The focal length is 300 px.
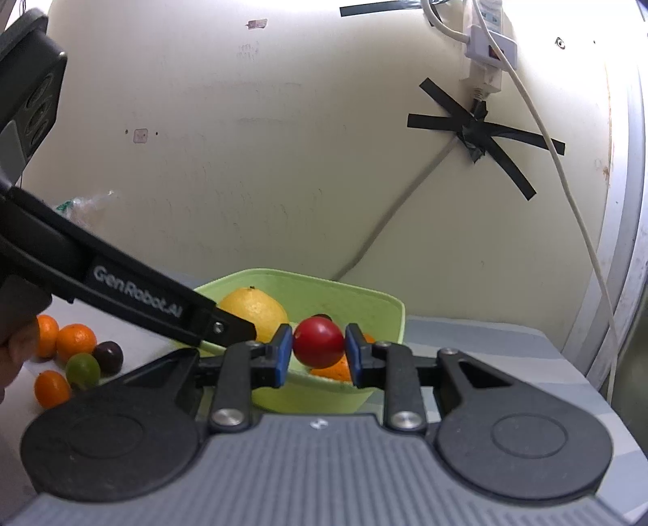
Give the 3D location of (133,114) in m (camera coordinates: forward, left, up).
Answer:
(0.401, 0.315, 0.252)

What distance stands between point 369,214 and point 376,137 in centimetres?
9.8

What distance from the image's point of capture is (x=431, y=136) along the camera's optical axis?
13.14 inches

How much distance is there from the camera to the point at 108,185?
17.45 inches

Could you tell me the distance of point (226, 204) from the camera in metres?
0.409

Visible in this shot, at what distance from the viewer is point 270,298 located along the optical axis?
0.233 m

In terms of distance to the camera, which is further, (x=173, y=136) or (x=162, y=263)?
(x=162, y=263)

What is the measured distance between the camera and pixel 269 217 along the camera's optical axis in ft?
1.318

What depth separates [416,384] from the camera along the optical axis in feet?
0.231

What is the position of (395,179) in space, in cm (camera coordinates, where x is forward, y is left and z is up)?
(35.7, -9.6, 10.2)

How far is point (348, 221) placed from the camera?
383 mm

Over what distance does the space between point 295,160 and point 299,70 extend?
126 mm

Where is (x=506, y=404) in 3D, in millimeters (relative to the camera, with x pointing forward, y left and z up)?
(53, -43, -32)

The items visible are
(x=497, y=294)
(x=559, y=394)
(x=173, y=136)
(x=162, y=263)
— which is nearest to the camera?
(x=559, y=394)

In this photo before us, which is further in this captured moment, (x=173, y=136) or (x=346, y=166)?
(x=173, y=136)

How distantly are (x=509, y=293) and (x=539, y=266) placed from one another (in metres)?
0.062

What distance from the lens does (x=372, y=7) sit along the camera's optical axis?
0.295 meters

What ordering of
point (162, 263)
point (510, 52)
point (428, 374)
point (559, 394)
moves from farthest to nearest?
point (162, 263), point (510, 52), point (559, 394), point (428, 374)

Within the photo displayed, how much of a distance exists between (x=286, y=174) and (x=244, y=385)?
0.344 metres

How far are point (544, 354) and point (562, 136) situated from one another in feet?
0.966

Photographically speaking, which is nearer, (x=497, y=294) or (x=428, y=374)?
(x=428, y=374)

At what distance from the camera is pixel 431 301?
15.17 inches

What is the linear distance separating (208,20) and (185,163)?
242 millimetres
